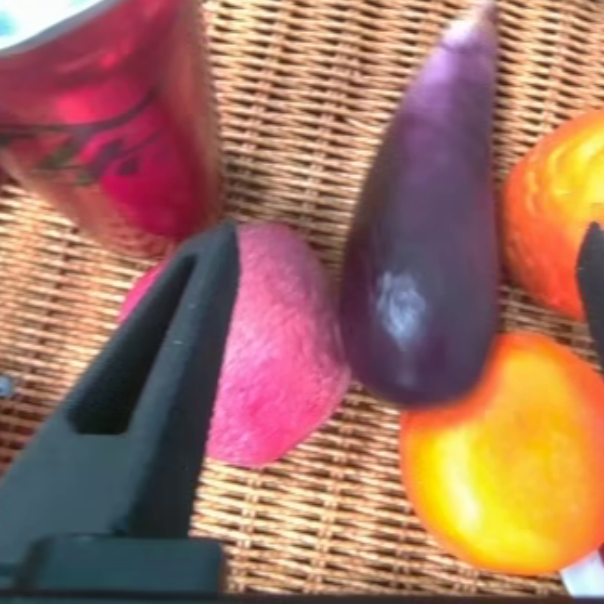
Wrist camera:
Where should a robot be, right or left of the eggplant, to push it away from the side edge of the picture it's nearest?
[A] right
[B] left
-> [A]
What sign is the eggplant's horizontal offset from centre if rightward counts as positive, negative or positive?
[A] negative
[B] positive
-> [B]
